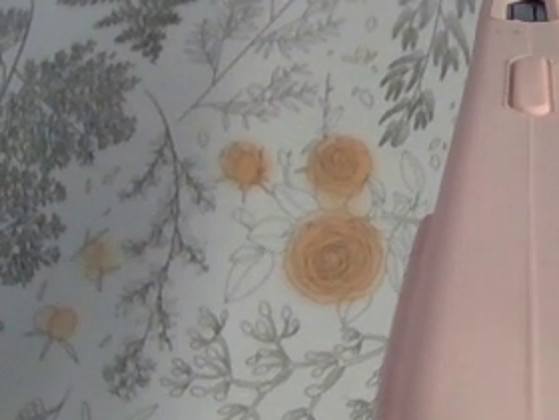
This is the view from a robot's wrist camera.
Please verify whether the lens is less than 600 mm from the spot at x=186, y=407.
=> yes
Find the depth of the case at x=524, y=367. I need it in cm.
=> 6.4 cm
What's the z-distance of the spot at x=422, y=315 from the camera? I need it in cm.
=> 7.0 cm
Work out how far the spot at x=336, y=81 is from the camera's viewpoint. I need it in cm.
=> 38.5 cm
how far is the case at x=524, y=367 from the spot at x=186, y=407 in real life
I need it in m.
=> 0.283 m
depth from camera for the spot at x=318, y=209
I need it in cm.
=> 36.2 cm
